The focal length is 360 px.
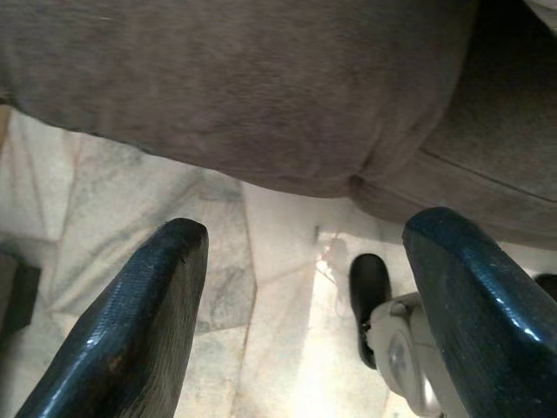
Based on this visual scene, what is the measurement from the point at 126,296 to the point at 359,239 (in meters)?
0.591

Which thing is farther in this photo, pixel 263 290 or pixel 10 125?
pixel 10 125

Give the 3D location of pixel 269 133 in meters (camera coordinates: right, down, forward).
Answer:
(-0.005, -0.031, 0.151)

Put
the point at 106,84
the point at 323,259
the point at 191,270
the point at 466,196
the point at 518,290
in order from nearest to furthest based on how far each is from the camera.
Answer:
the point at 518,290 → the point at 191,270 → the point at 106,84 → the point at 466,196 → the point at 323,259

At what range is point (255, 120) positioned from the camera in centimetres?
14.5

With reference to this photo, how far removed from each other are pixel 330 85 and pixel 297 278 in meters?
0.530

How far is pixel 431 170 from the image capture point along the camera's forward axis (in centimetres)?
23.2

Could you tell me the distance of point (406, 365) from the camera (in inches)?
11.45

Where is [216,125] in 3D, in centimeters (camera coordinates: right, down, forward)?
(-2.7, -3.4, 15.0)

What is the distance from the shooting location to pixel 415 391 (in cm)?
27.1

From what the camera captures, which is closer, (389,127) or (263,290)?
(389,127)

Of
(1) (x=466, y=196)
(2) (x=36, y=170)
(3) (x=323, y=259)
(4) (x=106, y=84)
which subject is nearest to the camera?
(4) (x=106, y=84)

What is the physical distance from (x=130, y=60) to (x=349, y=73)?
8.3 cm

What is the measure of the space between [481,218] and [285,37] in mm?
209

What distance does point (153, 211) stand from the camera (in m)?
0.686

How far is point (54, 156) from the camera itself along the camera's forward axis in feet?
2.442

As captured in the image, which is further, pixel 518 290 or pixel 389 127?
pixel 389 127

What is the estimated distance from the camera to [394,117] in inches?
6.10

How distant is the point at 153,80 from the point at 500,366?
0.457 ft

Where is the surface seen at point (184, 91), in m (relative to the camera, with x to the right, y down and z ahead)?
(-0.038, -0.045, 0.139)

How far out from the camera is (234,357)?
0.637m

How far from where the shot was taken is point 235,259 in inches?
25.70

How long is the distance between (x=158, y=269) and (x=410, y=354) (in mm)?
274
